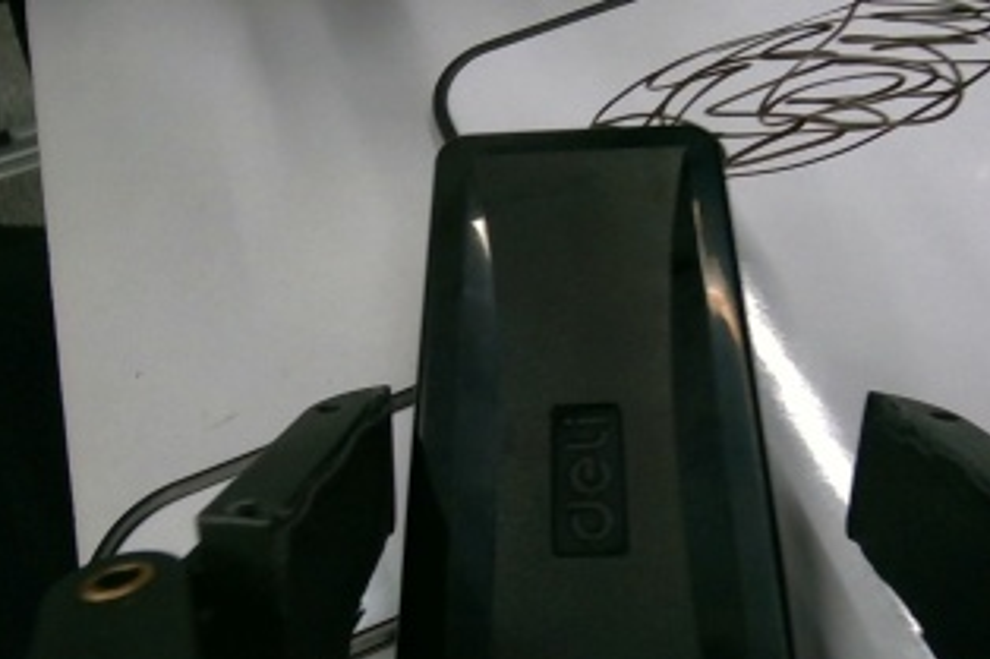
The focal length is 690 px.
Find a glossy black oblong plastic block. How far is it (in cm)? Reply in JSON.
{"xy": [597, 641], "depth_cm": 8.4}
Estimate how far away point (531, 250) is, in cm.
10.8
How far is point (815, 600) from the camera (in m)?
0.11
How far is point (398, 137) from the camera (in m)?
0.16
